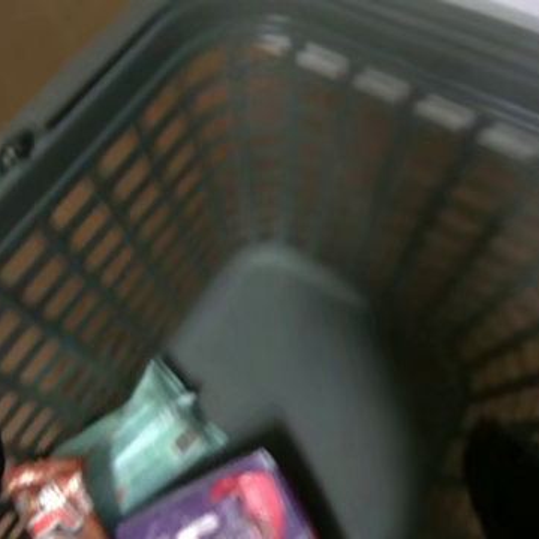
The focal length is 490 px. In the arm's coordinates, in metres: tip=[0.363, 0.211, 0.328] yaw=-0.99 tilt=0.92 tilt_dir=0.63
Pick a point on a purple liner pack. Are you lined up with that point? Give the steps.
Purple liner pack: pixel (237, 503)
Where the gripper would land if lowered vertically: (250, 491)
Error right in the picture ≈ -0.009 m
Error up in the picture ≈ -0.008 m
Picture right, in the arm's axes = (cos(yaw), sin(yaw)) = (cos(-0.99), sin(-0.99)) = (0.549, -0.836)
Picture up, in the arm's axes = (-sin(yaw), cos(yaw)) = (0.836, 0.549)
Move = error right · picture right + error up · picture up = -0.009 · (0.549, -0.836) + (-0.008) · (0.836, 0.549) = (-0.012, 0.003) m
New position = tip + move = (0.363, 0.211) + (-0.012, 0.003) = (0.351, 0.214) m
Length of the move = √((-0.012)² + 0.003²) = 0.012 m
Lined up (within 0.02 m)? 0.012 < 0.02, so yes
